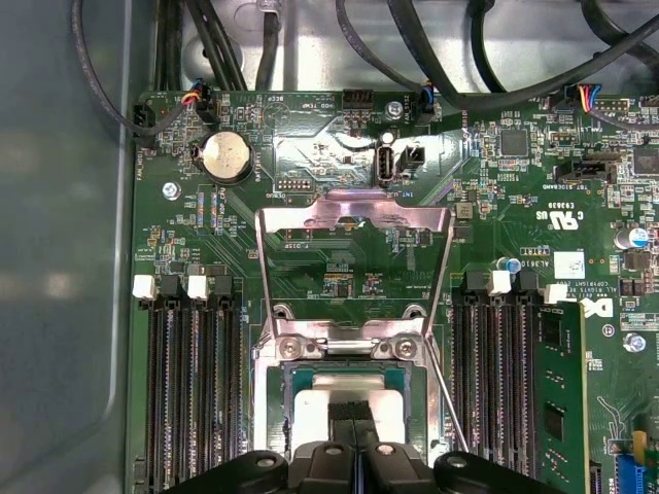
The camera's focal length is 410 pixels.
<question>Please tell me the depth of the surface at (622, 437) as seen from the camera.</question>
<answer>I'd estimate 0.168 meters.</answer>
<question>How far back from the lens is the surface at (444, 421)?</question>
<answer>Close to 0.165 meters.</answer>
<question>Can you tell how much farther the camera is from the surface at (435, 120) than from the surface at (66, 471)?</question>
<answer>Roughly 0.045 meters.</answer>
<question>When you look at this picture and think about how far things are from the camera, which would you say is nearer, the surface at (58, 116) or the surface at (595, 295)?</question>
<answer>The closer one is the surface at (58, 116).</answer>
